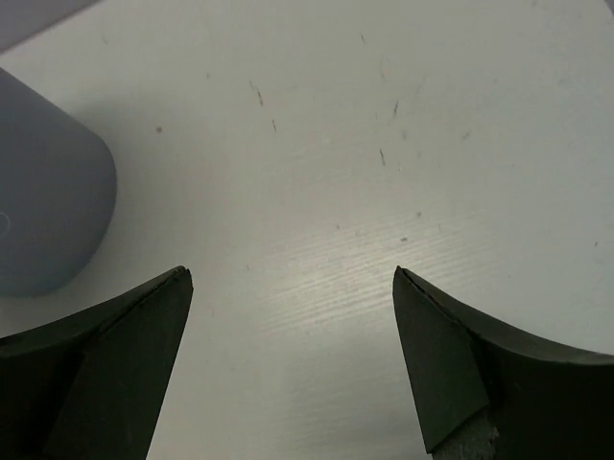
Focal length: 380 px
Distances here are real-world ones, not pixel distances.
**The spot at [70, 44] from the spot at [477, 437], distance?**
0.567 m

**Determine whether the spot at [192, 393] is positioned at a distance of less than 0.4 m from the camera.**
yes

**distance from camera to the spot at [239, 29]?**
0.375 m

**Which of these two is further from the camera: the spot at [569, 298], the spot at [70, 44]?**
the spot at [70, 44]

